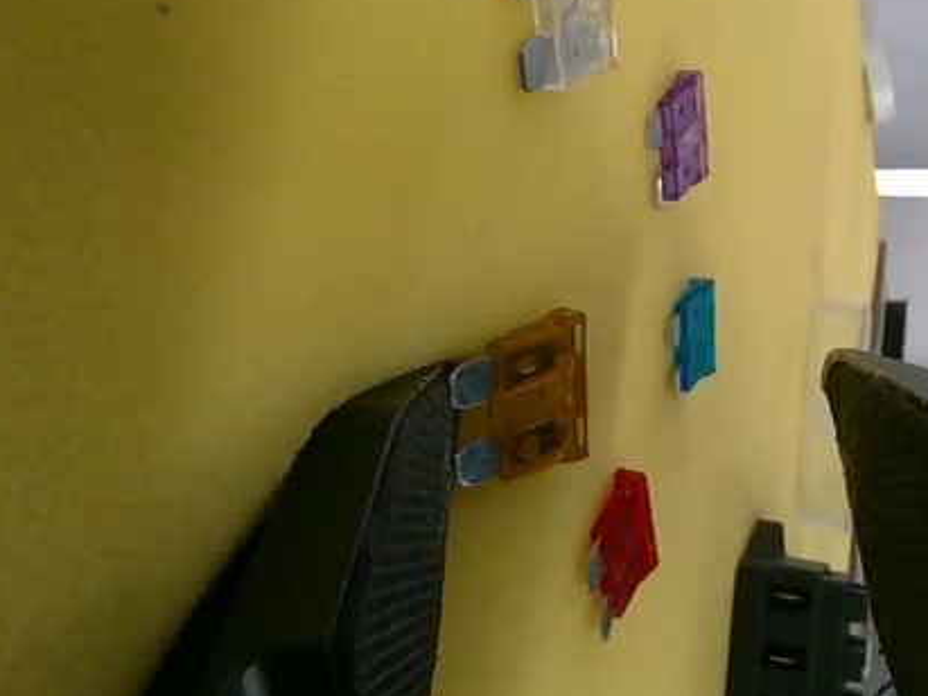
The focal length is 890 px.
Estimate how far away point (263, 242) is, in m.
0.068
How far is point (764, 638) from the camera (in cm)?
22.2
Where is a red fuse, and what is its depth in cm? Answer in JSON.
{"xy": [626, 547], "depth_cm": 12.9}
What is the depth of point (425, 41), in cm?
8.4
